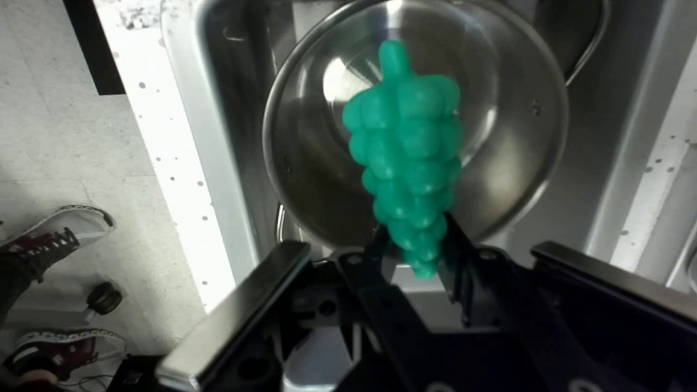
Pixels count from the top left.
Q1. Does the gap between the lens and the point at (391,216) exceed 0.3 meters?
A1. no

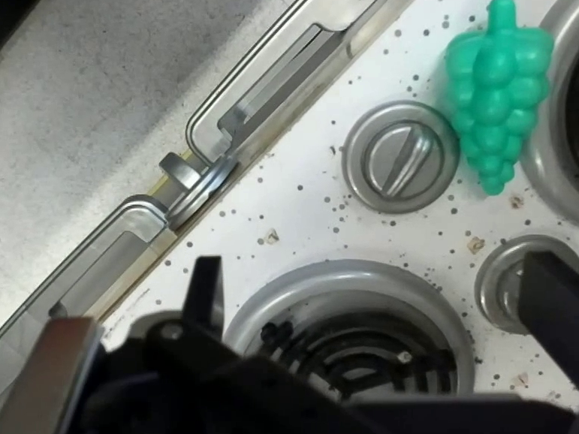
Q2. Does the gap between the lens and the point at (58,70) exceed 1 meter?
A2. no

